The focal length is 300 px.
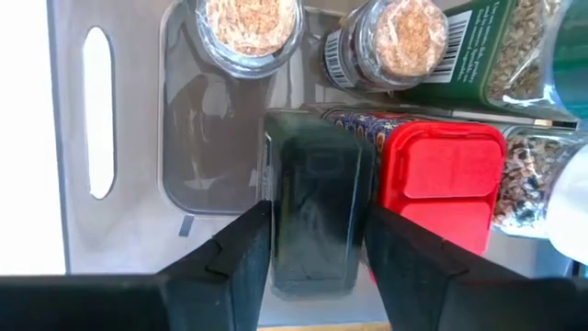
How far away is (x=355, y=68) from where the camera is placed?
0.414 feet

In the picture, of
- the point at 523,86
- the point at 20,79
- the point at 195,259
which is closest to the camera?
the point at 195,259

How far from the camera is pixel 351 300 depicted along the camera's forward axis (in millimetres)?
216

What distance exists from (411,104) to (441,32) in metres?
0.051

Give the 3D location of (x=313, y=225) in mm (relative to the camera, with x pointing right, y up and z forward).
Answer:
(7, -20, 97)

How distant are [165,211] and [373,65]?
5.49 inches

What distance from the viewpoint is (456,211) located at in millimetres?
107

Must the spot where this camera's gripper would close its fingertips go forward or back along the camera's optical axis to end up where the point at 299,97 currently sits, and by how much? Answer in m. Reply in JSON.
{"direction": "forward", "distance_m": 0.065}

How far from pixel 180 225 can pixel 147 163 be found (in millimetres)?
42

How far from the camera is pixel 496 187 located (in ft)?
0.354

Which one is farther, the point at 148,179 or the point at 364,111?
the point at 148,179

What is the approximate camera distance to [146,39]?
6.05 inches

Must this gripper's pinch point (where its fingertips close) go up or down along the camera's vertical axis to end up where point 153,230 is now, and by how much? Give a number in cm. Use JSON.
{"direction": "down", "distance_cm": 2.1}

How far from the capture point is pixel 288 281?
100 mm

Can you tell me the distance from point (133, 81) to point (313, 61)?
9.9 centimetres

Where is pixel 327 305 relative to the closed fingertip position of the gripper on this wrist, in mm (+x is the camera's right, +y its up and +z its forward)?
(15, -83, 105)

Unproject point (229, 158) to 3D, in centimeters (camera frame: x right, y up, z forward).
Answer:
(-3.7, 0.3, 17.6)

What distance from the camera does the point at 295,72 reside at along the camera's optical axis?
17.1cm

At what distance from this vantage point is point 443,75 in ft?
0.409

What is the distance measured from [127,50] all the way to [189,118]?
4.6 centimetres

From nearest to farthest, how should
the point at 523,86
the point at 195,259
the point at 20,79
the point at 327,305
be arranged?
1. the point at 195,259
2. the point at 523,86
3. the point at 20,79
4. the point at 327,305

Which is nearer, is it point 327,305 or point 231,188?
point 231,188

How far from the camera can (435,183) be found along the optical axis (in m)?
0.103

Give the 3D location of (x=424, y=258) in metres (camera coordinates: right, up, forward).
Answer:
(0.030, -0.021, 0.067)

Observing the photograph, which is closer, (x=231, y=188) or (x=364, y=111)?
(x=364, y=111)

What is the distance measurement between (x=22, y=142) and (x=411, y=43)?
19.4 centimetres

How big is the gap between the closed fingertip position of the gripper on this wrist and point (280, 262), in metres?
0.023
